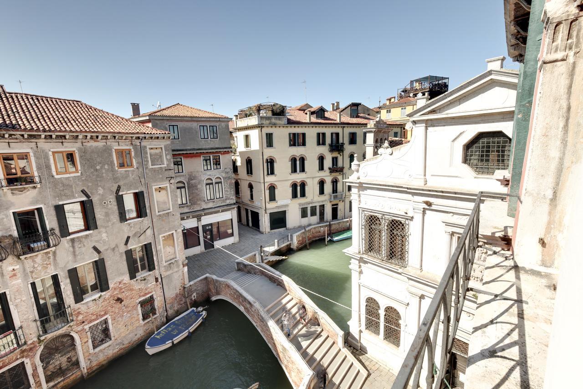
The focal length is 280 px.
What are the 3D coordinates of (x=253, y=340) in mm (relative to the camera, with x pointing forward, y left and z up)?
(15148, 2055, -7971)

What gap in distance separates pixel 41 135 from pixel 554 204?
1499 centimetres

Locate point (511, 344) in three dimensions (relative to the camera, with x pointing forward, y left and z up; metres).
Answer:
(2.17, -1.73, -1.18)

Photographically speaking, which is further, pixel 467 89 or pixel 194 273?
pixel 194 273

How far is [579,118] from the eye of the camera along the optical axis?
109 inches

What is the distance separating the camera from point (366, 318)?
12.9 m

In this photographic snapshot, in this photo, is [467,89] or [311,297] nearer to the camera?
[467,89]

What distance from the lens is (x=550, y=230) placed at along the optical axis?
3070 mm

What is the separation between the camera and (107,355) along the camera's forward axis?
13273mm

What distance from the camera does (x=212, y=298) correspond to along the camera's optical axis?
58.5ft

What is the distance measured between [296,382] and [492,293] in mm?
11635

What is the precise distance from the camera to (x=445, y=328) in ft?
6.75

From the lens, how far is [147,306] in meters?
14.9

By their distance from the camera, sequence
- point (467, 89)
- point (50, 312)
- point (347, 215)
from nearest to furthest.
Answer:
point (467, 89)
point (50, 312)
point (347, 215)

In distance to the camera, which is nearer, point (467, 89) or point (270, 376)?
point (467, 89)

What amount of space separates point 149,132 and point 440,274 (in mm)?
14608

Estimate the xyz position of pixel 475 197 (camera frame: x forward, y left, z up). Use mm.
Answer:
(8609, -5712, -85)

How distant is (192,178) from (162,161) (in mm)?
5764

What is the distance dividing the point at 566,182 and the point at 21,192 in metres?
15.2

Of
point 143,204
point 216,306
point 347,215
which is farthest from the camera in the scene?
point 347,215

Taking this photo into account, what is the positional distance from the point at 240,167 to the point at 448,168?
21137 millimetres

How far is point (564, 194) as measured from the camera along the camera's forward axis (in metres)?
2.91

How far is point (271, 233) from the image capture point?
2634 centimetres
